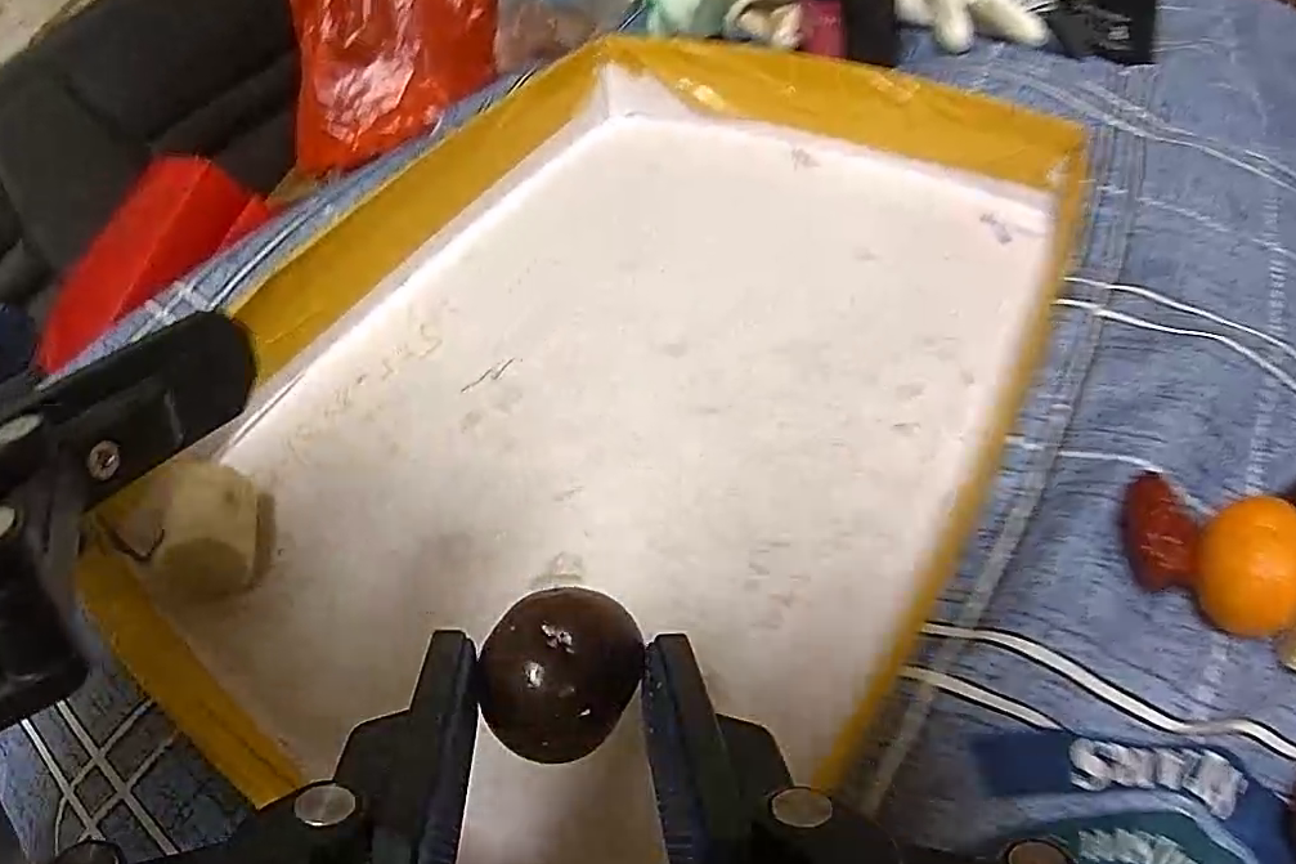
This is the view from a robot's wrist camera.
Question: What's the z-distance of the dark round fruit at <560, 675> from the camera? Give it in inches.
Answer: It's 4.5 in away.

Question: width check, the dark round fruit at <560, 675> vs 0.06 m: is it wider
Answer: No

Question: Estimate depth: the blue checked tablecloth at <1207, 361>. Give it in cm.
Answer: Its depth is about 19.1 cm.

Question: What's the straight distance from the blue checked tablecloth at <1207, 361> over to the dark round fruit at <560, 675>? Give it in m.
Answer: Somewhere around 0.235 m.

